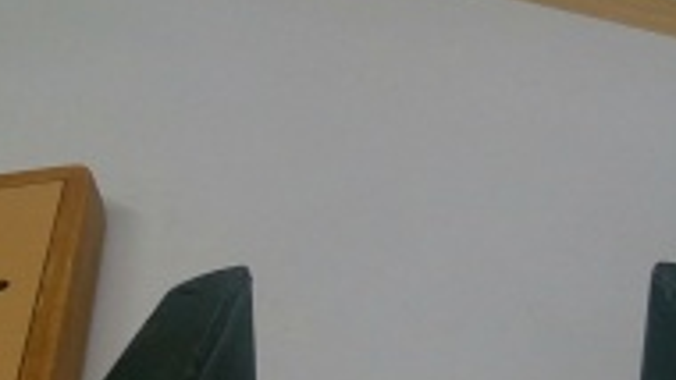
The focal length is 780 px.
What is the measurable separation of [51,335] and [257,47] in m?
0.217

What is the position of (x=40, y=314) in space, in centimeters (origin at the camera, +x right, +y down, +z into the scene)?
(-8.4, 3.6, 22.2)

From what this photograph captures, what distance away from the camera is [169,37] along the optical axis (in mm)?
413

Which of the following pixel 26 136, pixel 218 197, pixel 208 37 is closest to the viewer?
pixel 218 197

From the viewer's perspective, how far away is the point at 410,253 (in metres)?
0.264

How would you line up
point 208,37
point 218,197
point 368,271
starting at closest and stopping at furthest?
point 368,271 < point 218,197 < point 208,37

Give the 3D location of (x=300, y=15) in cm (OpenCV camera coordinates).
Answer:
(-1.9, -9.2, 42.5)

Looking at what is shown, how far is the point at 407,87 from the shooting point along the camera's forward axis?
1.171ft

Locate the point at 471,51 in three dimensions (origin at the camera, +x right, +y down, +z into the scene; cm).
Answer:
(6.5, -6.7, 38.1)

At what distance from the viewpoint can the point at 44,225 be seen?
0.838ft

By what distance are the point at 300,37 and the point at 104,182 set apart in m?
0.140

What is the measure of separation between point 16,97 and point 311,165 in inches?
6.08

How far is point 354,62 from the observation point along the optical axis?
1.243 feet

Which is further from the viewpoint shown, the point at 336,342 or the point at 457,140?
the point at 457,140

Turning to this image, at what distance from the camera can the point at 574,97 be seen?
1.115 feet

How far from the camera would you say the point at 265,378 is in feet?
0.736

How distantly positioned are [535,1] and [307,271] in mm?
246

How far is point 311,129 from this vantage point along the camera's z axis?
33.3 cm

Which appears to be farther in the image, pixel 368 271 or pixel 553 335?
pixel 368 271

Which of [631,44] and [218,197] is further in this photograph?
[631,44]

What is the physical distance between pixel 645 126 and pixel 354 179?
0.124 metres

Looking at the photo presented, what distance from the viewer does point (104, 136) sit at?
33.8cm

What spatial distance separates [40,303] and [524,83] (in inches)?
8.94
